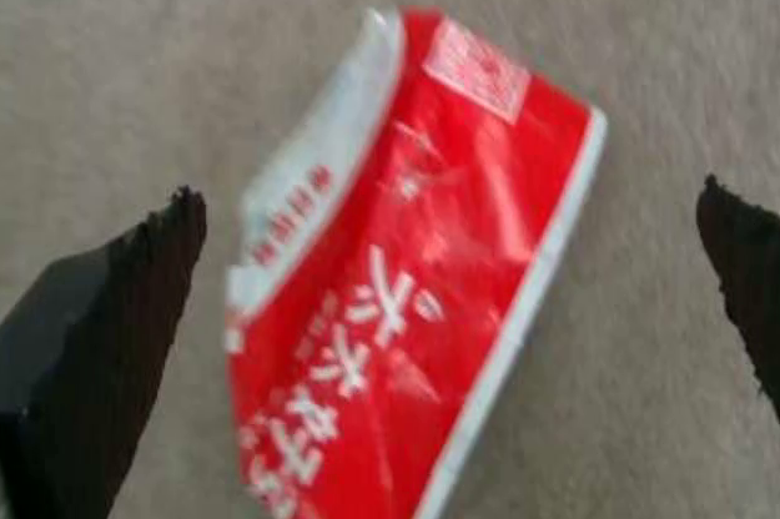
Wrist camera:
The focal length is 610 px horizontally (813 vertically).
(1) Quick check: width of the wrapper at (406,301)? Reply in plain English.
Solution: From the image, the width of the wrapper at (406,301) is estimated at 3.7 in.
